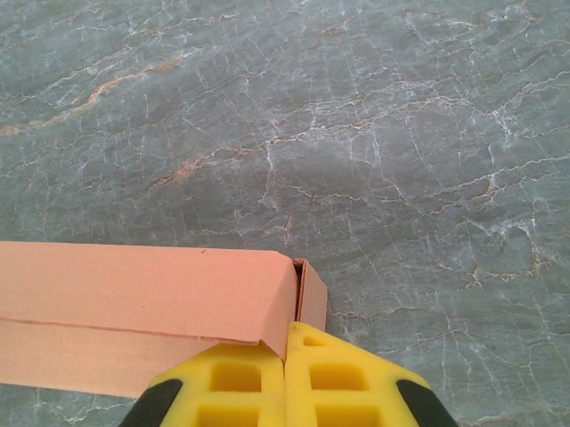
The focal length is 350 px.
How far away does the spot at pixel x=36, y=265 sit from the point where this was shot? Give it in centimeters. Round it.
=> 10 centimeters
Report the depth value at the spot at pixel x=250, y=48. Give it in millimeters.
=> 268 millimeters
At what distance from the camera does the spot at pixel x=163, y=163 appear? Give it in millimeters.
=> 247 millimeters
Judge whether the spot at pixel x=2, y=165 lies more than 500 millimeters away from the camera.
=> No
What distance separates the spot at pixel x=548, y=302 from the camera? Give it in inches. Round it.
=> 7 inches
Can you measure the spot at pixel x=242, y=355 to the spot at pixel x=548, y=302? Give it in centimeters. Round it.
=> 18 centimeters
